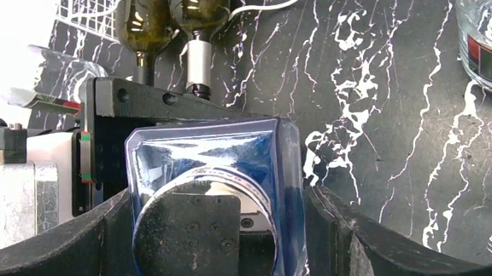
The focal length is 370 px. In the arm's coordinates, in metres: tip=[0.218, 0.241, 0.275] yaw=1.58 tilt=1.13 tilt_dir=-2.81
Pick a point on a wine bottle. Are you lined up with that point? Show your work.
Wine bottle: pixel (142, 13)
Going straight down, the gripper lands at: (381, 200)
Offset right in the picture ≈ -0.257 m
Offset up in the picture ≈ 0.239 m
Picture right, in the arm's axes = (cos(yaw), sin(yaw)) = (cos(1.58), sin(1.58)) = (-0.009, 1.000)
Picture up, in the arm's axes = (-sin(yaw), cos(yaw)) = (-1.000, -0.009)
Move = offset right × picture right + offset up × picture up = -0.257 × (-0.009, 1.000) + 0.239 × (-1.000, -0.009) = (-0.237, -0.259) m
Goal = tip + move = (0.218, 0.241) + (-0.237, -0.259) = (-0.019, -0.018) m
Distance to move = √((-0.237)² + (-0.259)²) = 0.351 m
Lined up (within 0.02 m)? 0.351 ≥ 0.02, so no
